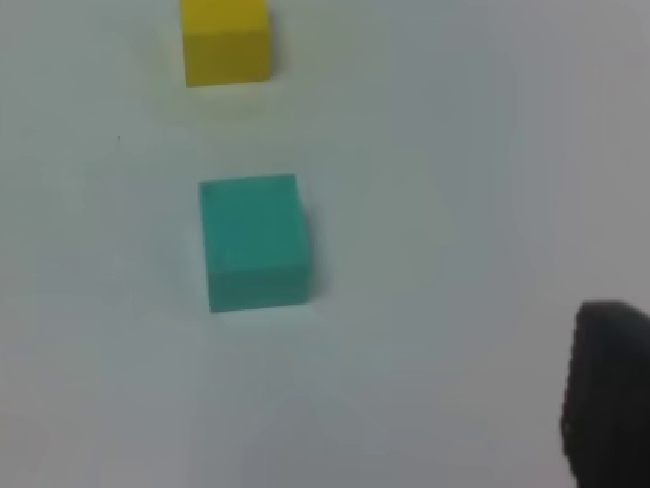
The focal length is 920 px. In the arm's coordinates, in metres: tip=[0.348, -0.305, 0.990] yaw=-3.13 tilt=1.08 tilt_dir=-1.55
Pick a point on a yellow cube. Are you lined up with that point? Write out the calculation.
Yellow cube: at (225, 26)
Spot straight below the gripper: below the picture
Error right in the picture ≈ 0.015 m
Error up in the picture ≈ 0.239 m
Picture right, in the arm's axes = (cos(yaw), sin(yaw)) = (cos(-3.13), sin(-3.13)) = (-1.000, -0.012)
Picture up, in the arm's axes = (-sin(yaw), cos(yaw)) = (0.012, -1.000)
Move = error right · picture right + error up · picture up = 0.015 · (-1.000, -0.012) + 0.239 · (0.012, -1.000) = (-0.012, -0.239) m
Target = tip + move = (0.348, -0.305) + (-0.012, -0.239) = (0.336, -0.544) m
Length of the move = √((-0.012)² + (-0.239)²) = 0.239 m
Lined up (within 0.02 m)? 0.239 ≥ 0.02, so no
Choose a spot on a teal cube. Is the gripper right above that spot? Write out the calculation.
Teal cube: at (252, 241)
Spot straight below the gripper: below the picture
Error right in the picture ≈ 0.022 m
Error up in the picture ≈ 0.132 m
Picture right, in the arm's axes = (cos(yaw), sin(yaw)) = (cos(-3.13), sin(-3.13)) = (-1.000, -0.012)
Picture up, in the arm's axes = (-sin(yaw), cos(yaw)) = (0.012, -1.000)
Move = error right · picture right + error up · picture up = 0.022 · (-1.000, -0.012) + 0.132 · (0.012, -1.000) = (-0.020, -0.132) m
Target = tip + move = (0.348, -0.305) + (-0.020, -0.132) = (0.328, -0.437) m
Length of the move = √((-0.020)² + (-0.132)²) = 0.134 m
Lined up (within 0.02 m)? 0.134 ≥ 0.02, so no
